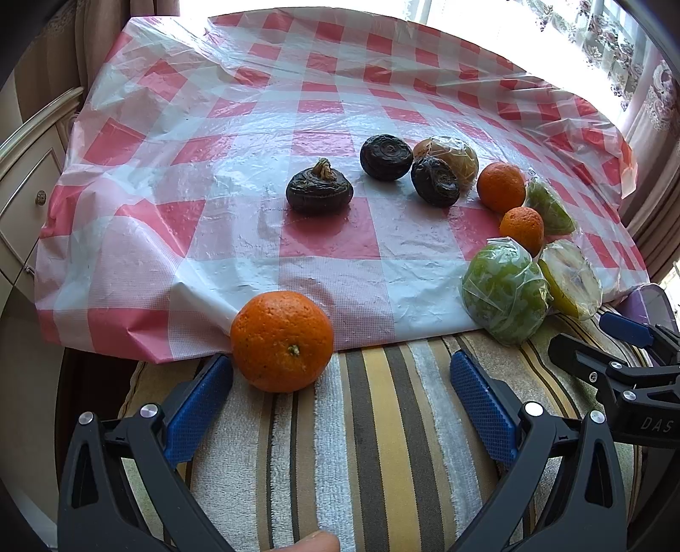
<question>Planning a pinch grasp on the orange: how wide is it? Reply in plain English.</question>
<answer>About 39 mm across.</answer>
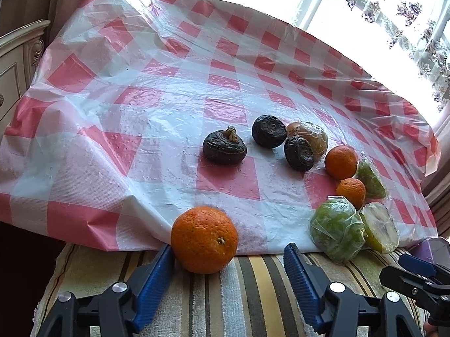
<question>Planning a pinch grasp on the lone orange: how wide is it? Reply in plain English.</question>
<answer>About 39 mm across.</answer>
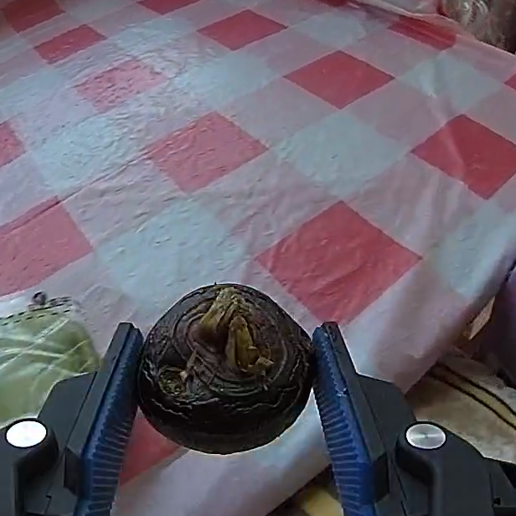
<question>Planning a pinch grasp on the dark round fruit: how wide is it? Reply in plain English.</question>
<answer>About 39 mm across.</answer>
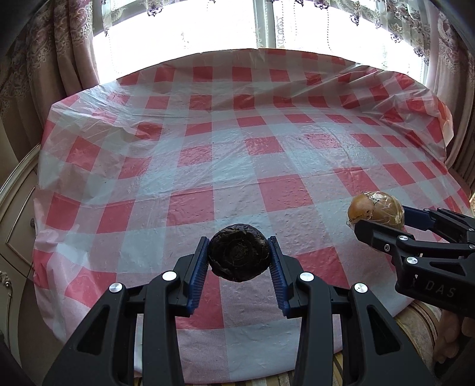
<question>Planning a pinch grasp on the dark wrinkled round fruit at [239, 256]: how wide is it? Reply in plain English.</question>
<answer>About 38 mm across.</answer>
